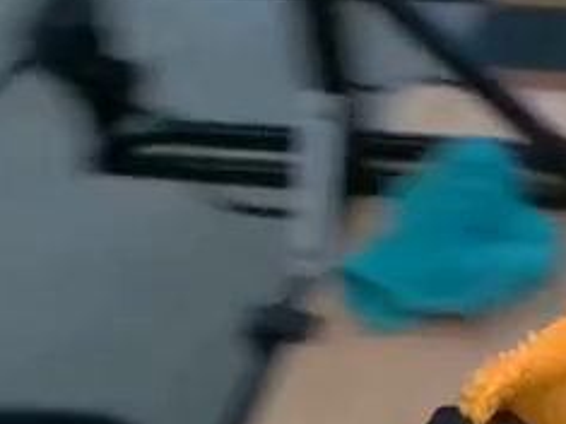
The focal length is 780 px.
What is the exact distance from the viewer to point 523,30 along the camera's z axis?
883 mm

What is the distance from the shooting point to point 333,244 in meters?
0.680

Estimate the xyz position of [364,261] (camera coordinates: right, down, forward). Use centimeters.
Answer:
(6.6, 3.9, 61.8)

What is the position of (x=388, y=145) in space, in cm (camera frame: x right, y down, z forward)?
(10.2, -6.2, 74.5)

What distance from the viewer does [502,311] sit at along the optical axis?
1.923 ft

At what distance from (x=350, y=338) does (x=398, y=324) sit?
0.128 ft

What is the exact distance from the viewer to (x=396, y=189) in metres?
0.714

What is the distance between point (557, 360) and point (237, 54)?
2233mm

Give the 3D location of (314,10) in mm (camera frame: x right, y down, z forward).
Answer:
(29, -164, 674)

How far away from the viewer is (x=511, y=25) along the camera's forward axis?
896 millimetres

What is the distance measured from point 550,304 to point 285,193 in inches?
10.84

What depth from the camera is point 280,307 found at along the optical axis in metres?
0.636

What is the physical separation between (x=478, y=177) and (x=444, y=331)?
0.143 metres

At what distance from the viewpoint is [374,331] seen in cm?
59.8

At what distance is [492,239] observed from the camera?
0.603 meters

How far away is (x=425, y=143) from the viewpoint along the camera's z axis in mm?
742
